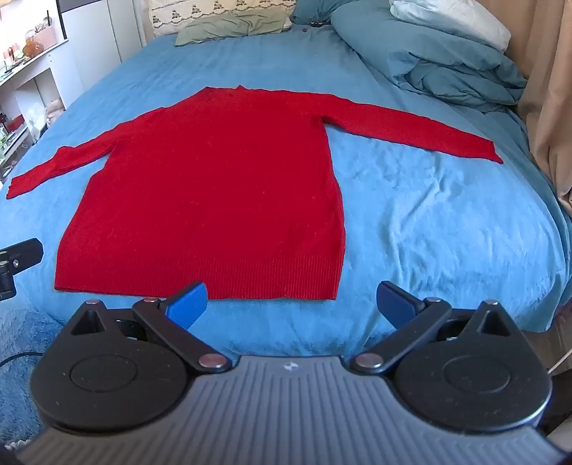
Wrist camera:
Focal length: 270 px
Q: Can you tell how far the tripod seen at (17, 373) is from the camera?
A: I don't see any tripod in this image.
Q: Depth of point (127, 218) from the viewer?
A: Point (127, 218) appears at a camera distance of 32.9 cm.
